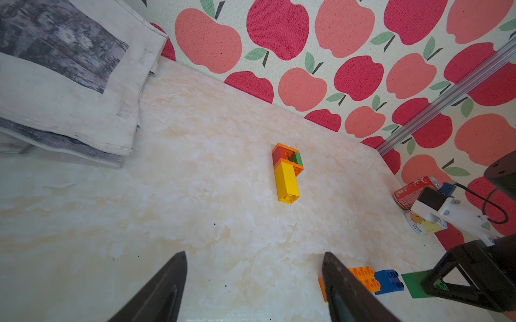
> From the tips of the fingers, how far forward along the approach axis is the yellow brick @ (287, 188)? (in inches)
About 9 in.
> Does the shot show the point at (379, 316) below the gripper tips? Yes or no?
Yes.
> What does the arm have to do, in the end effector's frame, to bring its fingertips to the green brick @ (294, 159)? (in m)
Right by 0.10 m, down by 0.12 m, forward by 0.33 m.
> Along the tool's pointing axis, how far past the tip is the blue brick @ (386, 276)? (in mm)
About 139 mm.
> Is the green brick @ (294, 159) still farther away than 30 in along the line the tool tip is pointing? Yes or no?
No.
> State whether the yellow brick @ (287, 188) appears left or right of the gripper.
Right.
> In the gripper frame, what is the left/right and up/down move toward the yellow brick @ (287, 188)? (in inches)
Right by 3 in, down by 5 in.
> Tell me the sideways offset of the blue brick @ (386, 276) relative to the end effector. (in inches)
Right by 9 in.
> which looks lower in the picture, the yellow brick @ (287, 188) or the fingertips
The fingertips.
